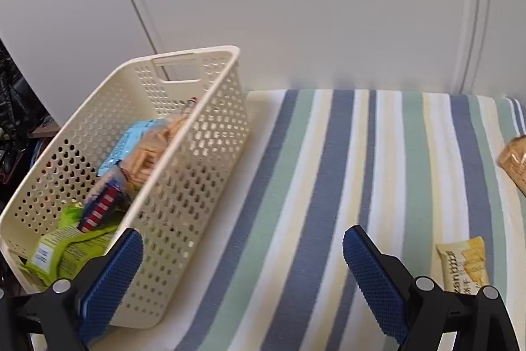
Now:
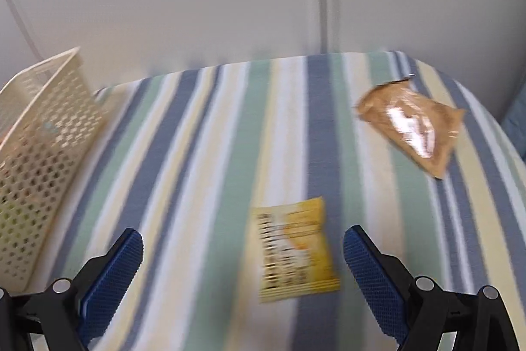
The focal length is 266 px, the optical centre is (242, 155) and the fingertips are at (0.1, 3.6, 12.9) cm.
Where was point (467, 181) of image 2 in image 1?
out of view
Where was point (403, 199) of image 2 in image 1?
out of view
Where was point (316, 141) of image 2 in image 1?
[470, 183]
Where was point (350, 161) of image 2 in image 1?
[495, 205]
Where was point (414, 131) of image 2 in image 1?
out of view
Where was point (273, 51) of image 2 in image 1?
[419, 85]
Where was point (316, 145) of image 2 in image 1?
[470, 187]
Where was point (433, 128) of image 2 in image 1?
out of view
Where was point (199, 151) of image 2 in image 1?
[375, 185]
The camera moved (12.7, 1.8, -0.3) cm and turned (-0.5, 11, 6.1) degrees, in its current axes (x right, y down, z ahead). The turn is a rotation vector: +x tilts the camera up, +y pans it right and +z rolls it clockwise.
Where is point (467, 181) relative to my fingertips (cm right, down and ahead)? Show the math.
In image 1: out of view, so can't triangulate
Estimated depth ≈ 17.8 cm
Right of the camera ≈ 20.7 cm
Down from the camera ≈ 2.4 cm
Offset = (right, down, depth) - fingertips = (20.7, 2.4, 17.8) - (0.1, 3.6, 12.9) = (20.6, -1.2, 4.9) cm
Between the fingers? no
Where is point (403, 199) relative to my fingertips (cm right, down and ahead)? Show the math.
In image 1: out of view, so can't triangulate
Estimated depth ≈ 18.6 cm
Right of the camera ≈ 13.1 cm
Down from the camera ≈ 3.6 cm
Offset = (right, down, depth) - fingertips = (13.1, 3.6, 18.6) - (0.1, 3.6, 12.9) = (13.0, 0.0, 5.7) cm
Between the fingers? no
